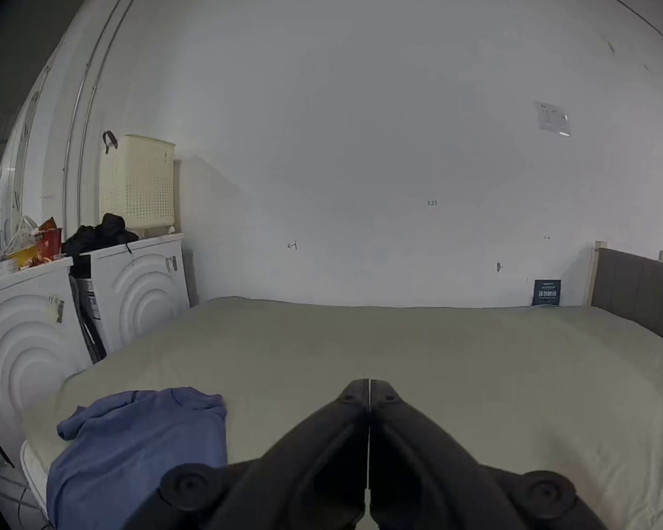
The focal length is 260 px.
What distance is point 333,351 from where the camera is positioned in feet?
2.40

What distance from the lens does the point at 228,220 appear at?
1.26m

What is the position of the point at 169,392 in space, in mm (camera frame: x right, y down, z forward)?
(-381, 278, 470)

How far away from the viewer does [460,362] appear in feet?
1.98

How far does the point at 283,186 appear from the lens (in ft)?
3.84

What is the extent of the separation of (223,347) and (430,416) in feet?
2.07

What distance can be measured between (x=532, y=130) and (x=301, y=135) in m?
1.12

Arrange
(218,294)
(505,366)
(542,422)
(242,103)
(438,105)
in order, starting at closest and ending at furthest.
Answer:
(542,422) < (505,366) < (438,105) < (242,103) < (218,294)

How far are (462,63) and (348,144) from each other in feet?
2.34

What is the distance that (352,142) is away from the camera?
1068 mm

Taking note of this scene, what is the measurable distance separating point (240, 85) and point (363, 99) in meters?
0.68

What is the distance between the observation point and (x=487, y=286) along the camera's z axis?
1049 mm

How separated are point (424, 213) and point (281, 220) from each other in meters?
0.66

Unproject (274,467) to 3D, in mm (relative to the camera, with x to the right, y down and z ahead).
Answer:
(-18, 53, 54)

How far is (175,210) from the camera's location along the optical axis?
132.8cm

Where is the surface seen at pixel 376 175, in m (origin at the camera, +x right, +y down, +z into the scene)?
(0.191, -0.395, 1.074)

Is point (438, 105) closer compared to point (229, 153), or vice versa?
point (438, 105)

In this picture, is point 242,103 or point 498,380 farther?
point 242,103

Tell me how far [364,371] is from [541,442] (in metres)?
0.45

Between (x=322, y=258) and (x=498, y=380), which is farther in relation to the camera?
(x=322, y=258)

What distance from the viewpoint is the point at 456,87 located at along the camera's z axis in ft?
3.00

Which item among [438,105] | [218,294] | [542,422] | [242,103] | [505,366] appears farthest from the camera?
[218,294]

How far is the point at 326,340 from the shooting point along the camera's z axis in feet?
2.63
